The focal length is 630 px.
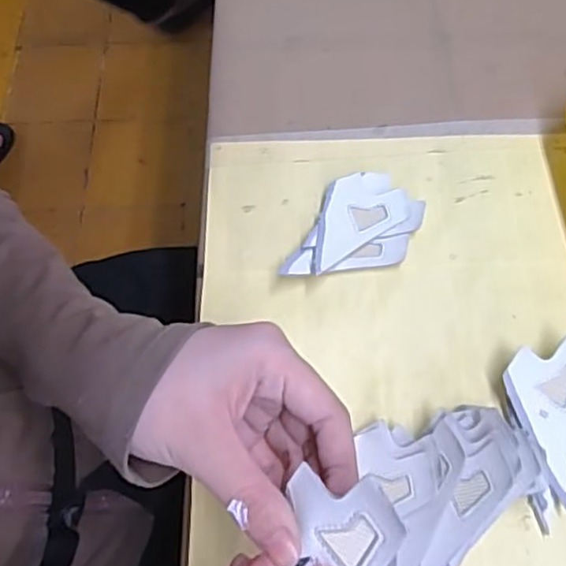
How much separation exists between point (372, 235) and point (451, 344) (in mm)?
82

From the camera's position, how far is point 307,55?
1.505 feet

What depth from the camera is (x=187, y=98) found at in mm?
1248

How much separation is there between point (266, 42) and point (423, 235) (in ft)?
0.637

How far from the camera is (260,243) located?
0.422m

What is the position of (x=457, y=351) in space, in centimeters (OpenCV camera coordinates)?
(10.7, 3.8, 39.3)

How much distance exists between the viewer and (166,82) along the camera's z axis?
1265 millimetres

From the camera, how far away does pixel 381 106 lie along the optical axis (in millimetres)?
438

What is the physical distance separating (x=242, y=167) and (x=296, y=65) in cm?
9.3

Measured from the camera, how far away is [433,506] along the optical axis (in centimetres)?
35.2

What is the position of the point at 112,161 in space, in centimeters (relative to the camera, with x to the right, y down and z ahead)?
(-33.1, -24.7, 123.6)

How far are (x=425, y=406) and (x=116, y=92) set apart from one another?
1086 millimetres

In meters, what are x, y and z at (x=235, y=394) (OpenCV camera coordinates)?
(-0.018, 0.042, 0.272)

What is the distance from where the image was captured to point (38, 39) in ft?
4.321

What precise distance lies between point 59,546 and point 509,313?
29.7 centimetres

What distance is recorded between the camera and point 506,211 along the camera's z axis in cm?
41.3

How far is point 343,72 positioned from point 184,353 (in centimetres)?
27.0

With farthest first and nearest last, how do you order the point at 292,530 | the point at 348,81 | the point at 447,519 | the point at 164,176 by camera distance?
the point at 164,176 > the point at 348,81 > the point at 447,519 > the point at 292,530

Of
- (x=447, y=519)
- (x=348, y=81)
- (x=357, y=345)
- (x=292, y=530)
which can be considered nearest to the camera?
(x=292, y=530)

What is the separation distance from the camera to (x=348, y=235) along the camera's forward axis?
0.407m

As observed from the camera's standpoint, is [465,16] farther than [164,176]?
No

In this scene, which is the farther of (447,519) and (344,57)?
(344,57)
